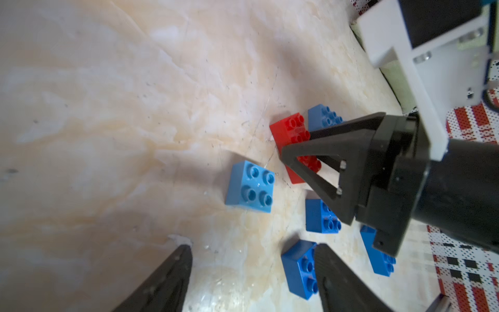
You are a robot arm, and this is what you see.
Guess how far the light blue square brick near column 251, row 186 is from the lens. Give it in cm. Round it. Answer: 13 cm
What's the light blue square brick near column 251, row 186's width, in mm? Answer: 36 mm
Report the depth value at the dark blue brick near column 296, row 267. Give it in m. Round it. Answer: 0.15 m
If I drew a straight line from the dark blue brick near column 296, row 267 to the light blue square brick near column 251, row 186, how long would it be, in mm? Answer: 79 mm
